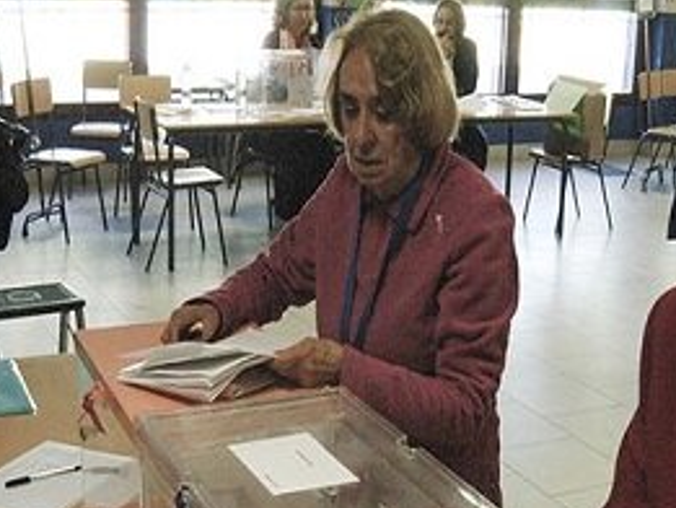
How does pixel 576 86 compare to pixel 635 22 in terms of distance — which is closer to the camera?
pixel 576 86

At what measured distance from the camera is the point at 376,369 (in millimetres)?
1900

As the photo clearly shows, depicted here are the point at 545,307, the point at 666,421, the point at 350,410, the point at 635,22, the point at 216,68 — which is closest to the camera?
the point at 666,421

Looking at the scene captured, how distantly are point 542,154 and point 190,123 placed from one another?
255 centimetres

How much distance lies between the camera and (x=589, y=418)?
471 centimetres

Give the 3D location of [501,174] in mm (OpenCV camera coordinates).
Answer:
(1386, -668, 10575)

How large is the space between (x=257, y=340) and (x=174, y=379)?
0.45 m

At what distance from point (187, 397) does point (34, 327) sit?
160 inches

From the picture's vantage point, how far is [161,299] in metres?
6.22

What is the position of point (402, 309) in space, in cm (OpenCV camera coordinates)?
(11, 9, 208)

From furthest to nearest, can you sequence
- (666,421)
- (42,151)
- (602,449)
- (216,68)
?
(216,68) → (42,151) → (602,449) → (666,421)

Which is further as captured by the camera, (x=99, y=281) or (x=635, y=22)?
(x=635, y=22)

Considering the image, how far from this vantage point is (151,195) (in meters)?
8.86

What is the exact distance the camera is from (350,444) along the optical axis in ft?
5.29

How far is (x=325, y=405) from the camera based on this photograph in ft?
5.87

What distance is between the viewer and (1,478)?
2.32m

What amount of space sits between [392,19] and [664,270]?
5316 mm

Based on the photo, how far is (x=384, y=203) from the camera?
2.15 metres

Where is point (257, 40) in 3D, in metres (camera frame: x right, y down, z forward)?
(-0.60, -1.61, 9.59)

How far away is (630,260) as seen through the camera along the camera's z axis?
24.2ft

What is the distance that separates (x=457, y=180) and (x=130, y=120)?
245 inches

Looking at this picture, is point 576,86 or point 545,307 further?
point 576,86

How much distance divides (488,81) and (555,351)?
19.0 ft
